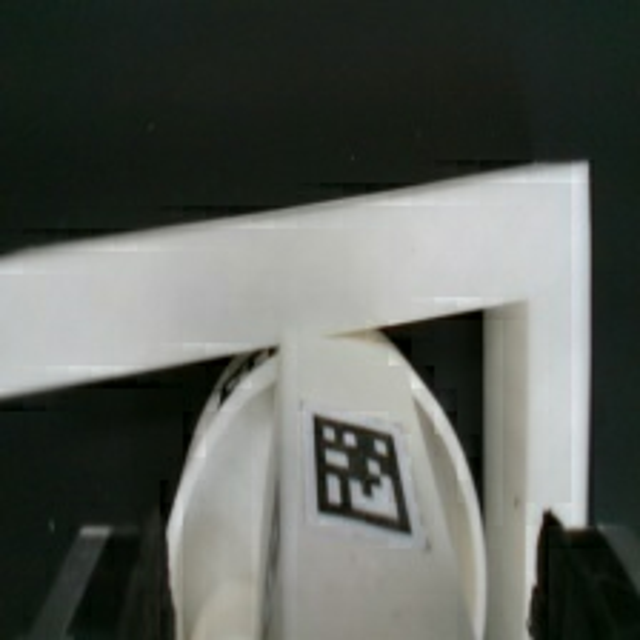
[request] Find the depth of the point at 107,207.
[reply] 14.6 centimeters
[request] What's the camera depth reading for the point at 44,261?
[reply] 11.7 centimeters
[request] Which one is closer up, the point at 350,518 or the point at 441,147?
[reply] The point at 350,518
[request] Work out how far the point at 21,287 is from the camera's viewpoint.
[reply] 11.7 centimeters
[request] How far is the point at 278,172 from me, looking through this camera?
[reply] 15.0 centimeters
